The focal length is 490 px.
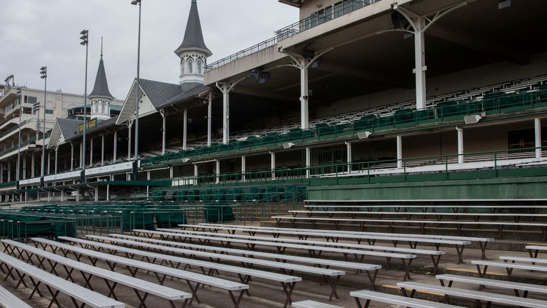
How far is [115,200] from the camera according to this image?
38145mm

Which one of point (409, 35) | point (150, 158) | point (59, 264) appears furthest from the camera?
point (150, 158)

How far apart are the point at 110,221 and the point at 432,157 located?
516 inches

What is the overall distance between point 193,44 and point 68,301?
61154 mm

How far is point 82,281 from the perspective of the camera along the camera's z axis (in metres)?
9.37

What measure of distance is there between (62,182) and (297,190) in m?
58.3

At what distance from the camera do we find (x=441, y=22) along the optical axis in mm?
27039

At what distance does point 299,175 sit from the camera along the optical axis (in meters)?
33.7

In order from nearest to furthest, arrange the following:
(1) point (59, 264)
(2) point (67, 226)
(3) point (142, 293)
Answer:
(3) point (142, 293)
(1) point (59, 264)
(2) point (67, 226)

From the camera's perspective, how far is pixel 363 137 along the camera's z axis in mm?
28186

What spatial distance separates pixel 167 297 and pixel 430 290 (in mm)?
3237

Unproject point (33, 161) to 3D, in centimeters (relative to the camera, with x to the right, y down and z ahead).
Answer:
(-3904, 128, 7906)

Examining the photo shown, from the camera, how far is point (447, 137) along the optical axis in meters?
30.4

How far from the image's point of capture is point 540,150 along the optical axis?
69.6 ft

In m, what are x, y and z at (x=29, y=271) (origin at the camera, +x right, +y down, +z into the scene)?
(-3.87, 1.85, 7.78)

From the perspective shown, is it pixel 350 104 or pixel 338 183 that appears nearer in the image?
pixel 338 183

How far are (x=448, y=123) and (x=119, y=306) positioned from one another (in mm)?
21425

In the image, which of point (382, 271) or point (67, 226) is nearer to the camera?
point (382, 271)

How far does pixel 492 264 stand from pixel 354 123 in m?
22.2

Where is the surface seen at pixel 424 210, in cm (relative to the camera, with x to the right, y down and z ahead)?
(487, 181, 1591)

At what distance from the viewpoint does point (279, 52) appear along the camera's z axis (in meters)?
34.2

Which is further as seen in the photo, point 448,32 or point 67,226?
point 448,32

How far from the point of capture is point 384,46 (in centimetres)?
3137
